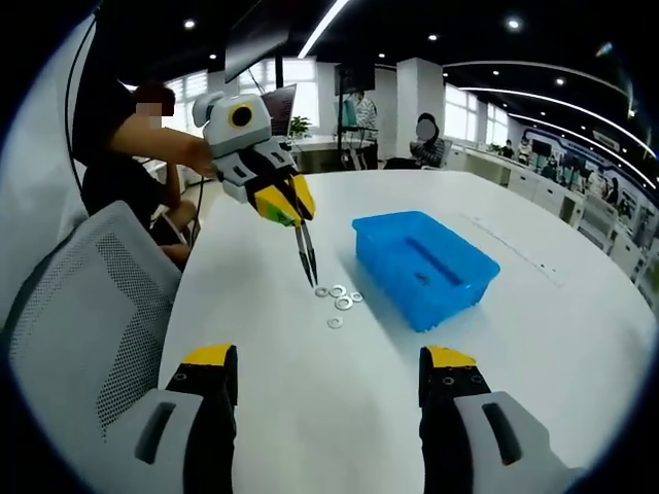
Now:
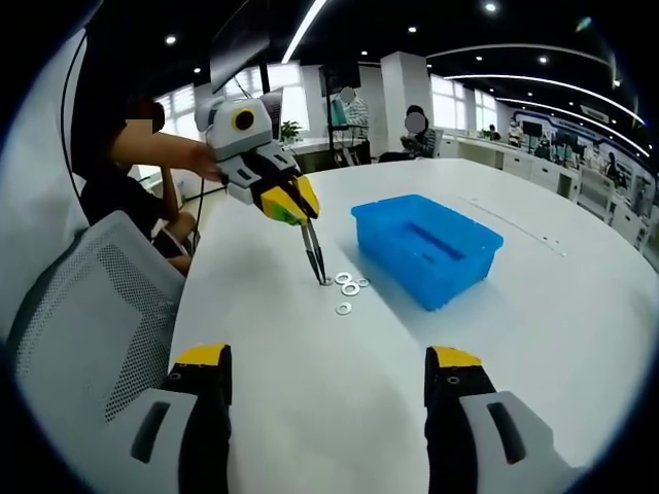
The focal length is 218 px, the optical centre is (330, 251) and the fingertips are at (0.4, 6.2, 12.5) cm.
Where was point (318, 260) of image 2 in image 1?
[311, 262]
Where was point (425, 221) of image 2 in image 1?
[425, 239]
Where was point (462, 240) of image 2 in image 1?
[460, 263]
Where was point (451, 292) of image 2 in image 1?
[442, 315]
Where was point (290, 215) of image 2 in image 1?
[284, 216]
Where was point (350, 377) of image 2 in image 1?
[337, 390]
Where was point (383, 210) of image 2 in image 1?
[384, 225]
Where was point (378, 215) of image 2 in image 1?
[379, 229]
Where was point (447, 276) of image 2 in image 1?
[440, 298]
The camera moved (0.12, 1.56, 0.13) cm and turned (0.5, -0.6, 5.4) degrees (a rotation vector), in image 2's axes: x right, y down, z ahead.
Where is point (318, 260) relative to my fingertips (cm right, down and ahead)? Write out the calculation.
Match in image 1: (311, 262)
Lens distortion: small
Without the rotation = (311, 262) rotated by (-0.5, 0.6, -5.4) degrees = (314, 266)
Disparity in y = 266 - 260 = 6 px, too small to triangulate
Estimated depth ≈ 22.7 cm
Right of the camera = (x - centre x) * depth / focal length = (318 - 330) * 22.7 / 218 = -1.2 cm
Down from the camera = (y - centre y) * depth / focal length = (260 - 251) * 22.7 / 218 = 0.9 cm
From the fingertips = (right, down, depth) - fingertips = (-1.2, 0.9, 22.7) - (0.4, 6.2, 12.5) = (-1.6, -5.3, 10.2) cm
If I closed now, would that point be between the fingertips? no
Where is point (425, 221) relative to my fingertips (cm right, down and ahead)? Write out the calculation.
Match in image 1: (425, 239)
Lens distortion: small
Without the rotation = (425, 239) rotated by (-0.5, 0.6, -5.4) degrees = (426, 232)
Disparity in y = 232 - 221 = 11 px
Pixels from centre = 232 - 251 = -19 px
Depth = (focal length * move down - pixels from centre * move ahead) / disparity = (218 * 1.56 - (-19) * 0.13) / 11 = (340.08 - (-2.47)) / 11 = 342.55 / 11 = 31.1 cm
Right of the camera ≈ 14.7 cm
Down from the camera ≈ -4.5 cm
From the fingertips = (right, down, depth) - fingertips = (14.7, -4.5, 31.1) - (0.4, 6.2, 12.5) = (14.3, -10.7, 18.6) cm
If I closed now, would that point be between the fingertips? no
